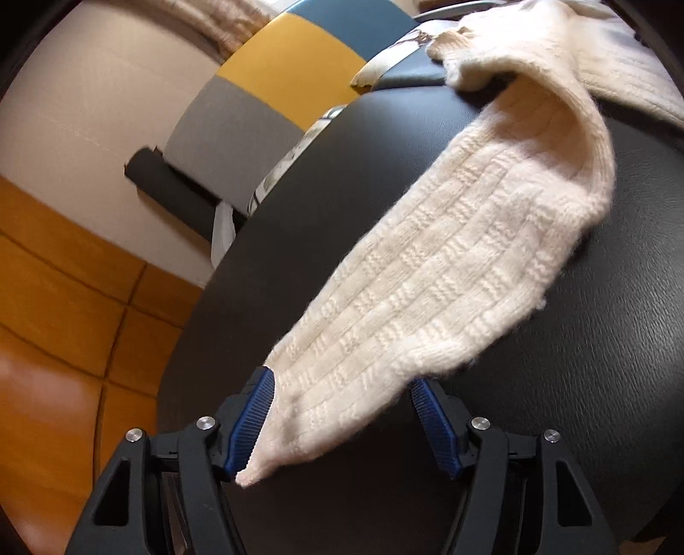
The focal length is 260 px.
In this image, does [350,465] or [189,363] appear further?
[189,363]

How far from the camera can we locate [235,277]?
353 mm

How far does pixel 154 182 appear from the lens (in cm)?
85.5

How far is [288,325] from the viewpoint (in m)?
0.215

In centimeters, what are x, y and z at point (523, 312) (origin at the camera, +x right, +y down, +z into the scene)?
(8.0, 0.5, 9.4)

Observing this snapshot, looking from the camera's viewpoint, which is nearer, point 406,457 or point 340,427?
point 406,457

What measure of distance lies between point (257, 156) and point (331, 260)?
87.3 centimetres

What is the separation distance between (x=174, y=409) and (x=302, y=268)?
0.385 m

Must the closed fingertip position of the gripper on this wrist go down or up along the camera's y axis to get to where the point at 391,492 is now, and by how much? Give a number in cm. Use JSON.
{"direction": "down", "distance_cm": 6.3}

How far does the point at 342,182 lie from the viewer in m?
0.243

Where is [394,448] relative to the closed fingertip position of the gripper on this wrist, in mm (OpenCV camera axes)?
(28, 41, -12)

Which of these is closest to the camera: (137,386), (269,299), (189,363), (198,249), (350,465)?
(350,465)

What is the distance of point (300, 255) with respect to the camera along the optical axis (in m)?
0.243

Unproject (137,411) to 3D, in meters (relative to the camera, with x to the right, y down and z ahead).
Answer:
(-0.654, 0.356, 0.613)

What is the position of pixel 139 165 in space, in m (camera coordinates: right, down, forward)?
(-0.884, -0.600, 0.794)

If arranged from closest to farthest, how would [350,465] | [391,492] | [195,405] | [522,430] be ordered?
[522,430], [391,492], [350,465], [195,405]

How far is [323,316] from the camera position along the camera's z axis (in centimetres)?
17.5

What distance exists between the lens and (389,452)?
0.392 feet

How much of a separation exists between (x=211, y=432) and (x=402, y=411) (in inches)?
3.67

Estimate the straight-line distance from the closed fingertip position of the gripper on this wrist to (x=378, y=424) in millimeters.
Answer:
38

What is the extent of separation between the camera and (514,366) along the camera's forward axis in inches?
3.55

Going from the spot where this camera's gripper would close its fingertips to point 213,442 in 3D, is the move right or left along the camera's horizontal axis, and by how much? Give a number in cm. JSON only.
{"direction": "left", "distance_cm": 4.0}

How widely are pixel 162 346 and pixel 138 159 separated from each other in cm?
84.0

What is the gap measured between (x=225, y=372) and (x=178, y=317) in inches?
40.76

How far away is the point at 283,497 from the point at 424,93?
0.407m

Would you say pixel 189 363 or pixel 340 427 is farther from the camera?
pixel 189 363

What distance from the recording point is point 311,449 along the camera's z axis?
0.470 feet
